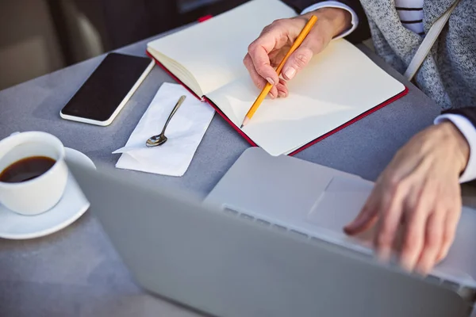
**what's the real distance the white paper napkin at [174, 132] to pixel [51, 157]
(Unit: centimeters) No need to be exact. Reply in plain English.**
roughly 13cm

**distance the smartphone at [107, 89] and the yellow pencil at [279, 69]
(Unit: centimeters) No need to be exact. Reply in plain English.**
About 18cm apart.

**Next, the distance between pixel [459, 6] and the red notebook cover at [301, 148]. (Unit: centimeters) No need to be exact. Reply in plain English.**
About 22cm.

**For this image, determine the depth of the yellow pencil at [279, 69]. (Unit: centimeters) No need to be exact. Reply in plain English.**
The yellow pencil at [279, 69] sits about 75cm away.

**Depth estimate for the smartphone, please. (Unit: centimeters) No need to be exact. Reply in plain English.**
The depth is 77cm.

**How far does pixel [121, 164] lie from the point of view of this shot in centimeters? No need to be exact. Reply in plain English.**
Close to 70cm.

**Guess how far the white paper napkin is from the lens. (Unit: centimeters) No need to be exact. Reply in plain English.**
Maybe 73cm.

